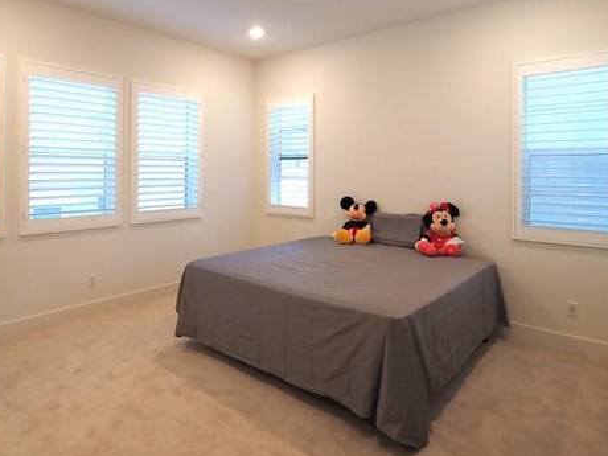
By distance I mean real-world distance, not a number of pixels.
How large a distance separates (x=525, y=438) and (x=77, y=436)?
220 centimetres

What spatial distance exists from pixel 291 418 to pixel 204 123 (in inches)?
131

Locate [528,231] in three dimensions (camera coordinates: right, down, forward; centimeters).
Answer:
(172, 2, 327)

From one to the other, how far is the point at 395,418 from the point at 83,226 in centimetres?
300

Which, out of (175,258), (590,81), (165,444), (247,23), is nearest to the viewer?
(165,444)

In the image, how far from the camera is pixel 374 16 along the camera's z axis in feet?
11.9

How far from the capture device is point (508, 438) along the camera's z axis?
6.99ft

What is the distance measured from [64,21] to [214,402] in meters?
3.28

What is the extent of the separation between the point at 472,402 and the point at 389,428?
726 mm

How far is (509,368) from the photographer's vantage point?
2.89 meters

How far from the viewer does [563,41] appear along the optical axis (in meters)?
3.05

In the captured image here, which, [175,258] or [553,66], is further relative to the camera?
[175,258]

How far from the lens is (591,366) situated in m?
2.95

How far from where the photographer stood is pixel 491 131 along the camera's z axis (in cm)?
340

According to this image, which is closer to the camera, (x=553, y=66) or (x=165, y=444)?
(x=165, y=444)

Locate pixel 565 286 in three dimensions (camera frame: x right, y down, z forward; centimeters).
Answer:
(192, 42, 317)

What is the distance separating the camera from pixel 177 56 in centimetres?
417

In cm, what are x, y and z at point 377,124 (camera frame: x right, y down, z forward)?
(72, -102, 406)

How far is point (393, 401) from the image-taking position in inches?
78.2

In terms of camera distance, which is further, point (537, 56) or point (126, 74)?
point (126, 74)

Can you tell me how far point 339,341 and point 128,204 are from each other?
2655 mm

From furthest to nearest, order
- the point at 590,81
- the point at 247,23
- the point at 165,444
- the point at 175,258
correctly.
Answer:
the point at 175,258 → the point at 247,23 → the point at 590,81 → the point at 165,444

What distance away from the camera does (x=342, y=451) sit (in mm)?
2000
